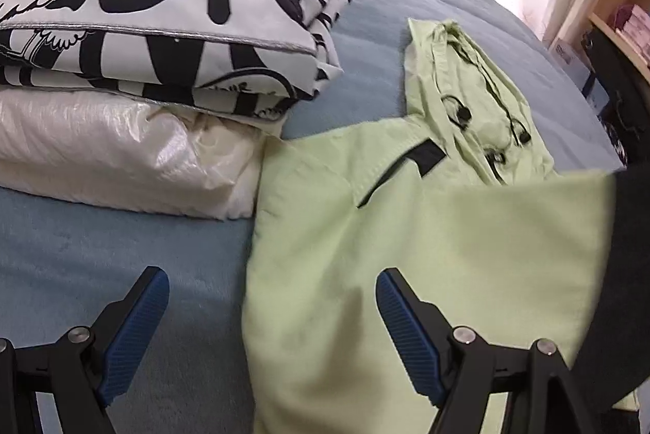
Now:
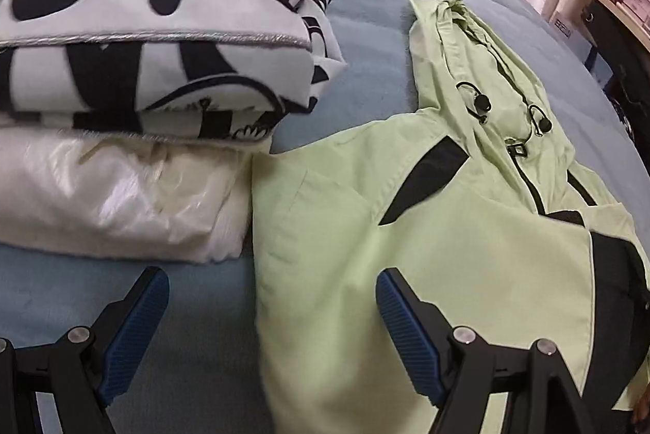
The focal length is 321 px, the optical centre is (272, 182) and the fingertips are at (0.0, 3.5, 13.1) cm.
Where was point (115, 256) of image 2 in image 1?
[149, 209]
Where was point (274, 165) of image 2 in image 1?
[282, 148]
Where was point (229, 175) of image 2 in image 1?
[250, 146]
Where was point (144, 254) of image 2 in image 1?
[176, 205]
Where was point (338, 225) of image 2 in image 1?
[324, 199]
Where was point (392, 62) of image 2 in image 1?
[386, 76]
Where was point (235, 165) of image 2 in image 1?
[254, 140]
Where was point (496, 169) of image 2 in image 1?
[473, 170]
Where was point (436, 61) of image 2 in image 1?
[424, 76]
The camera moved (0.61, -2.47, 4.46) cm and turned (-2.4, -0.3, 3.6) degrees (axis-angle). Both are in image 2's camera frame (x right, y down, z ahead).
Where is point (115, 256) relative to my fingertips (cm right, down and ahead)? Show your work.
Same point in image 1: (149, 209)
Lens distortion: too large to triangulate
Depth: about 14.9 cm
Right of the camera: about -8.2 cm
Down from the camera: about 3.8 cm
From the fingertips = (right, down, depth) - fingertips = (-8.2, 3.8, 14.9) - (0.0, 3.5, 13.1) = (-8.2, 0.3, 1.8) cm
Would the fingertips close on that exact spot? no
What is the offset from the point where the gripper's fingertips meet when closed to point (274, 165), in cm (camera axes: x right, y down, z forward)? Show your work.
Same point in image 1: (282, 148)
Lens distortion: small
With the camera's turn undone = (282, 148) rotated by (2.4, 0.3, -3.6) degrees = (281, 134)
Parallax in y = 134 - 165 = -31 px
Pixels from centre = 134 - 182 = -48 px
Depth = (focal length * move down - pixels from centre * move ahead) / parallax = (321 * (-2.47) - (-48) * 4.46) / (-31) = (-792.87 - (-214.08)) / (-31) = -578.79 / (-31) = 18.7 cm
Right of the camera = (x - centre x) * depth / focal length = (274 - 272) * 18.7 / 321 = 0.1 cm
Down from the camera = (y - centre y) * depth / focal length = (165 - 182) * 18.7 / 321 = -1.0 cm
From the fingertips = (right, down, depth) - fingertips = (0.1, -1.0, 18.7) - (0.0, 3.5, 13.1) = (0.1, -4.5, 5.6) cm
Would the fingertips close on that exact spot? no
